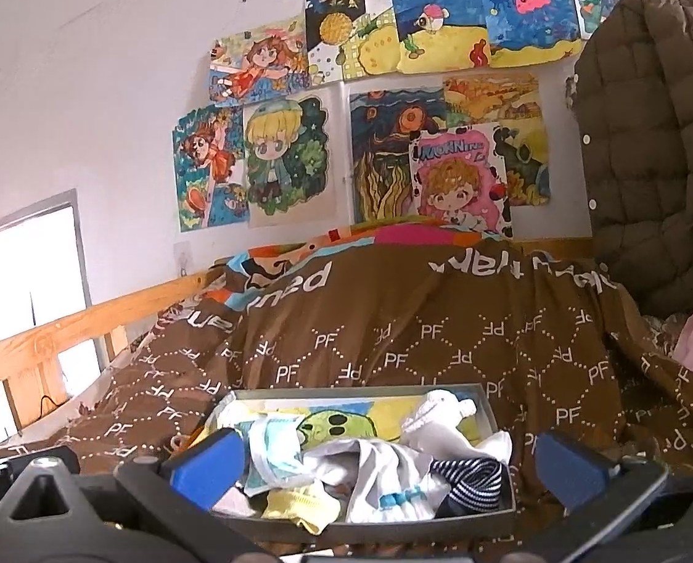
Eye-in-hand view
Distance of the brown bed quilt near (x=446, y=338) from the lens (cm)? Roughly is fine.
67

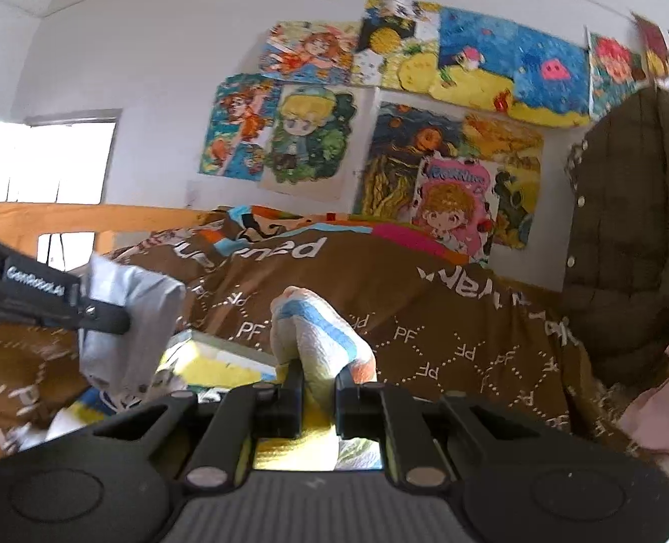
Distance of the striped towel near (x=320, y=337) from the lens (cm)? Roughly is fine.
14

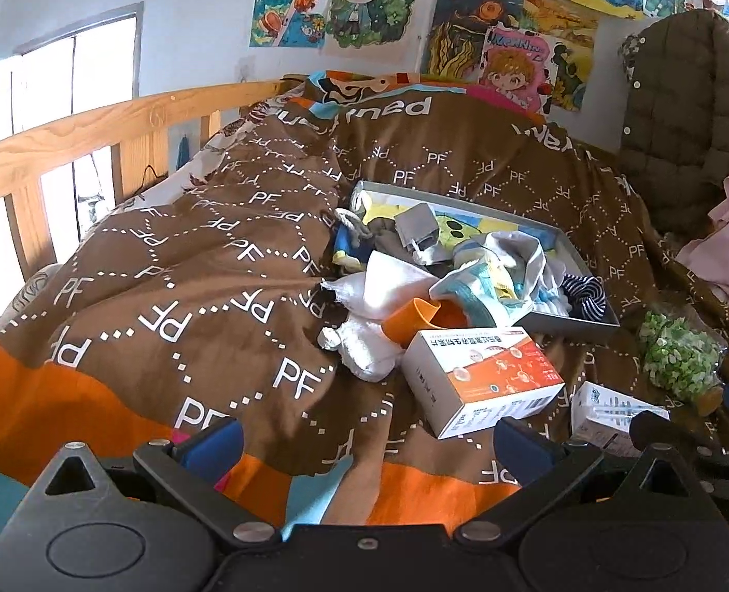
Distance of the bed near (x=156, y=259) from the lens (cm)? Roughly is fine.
28

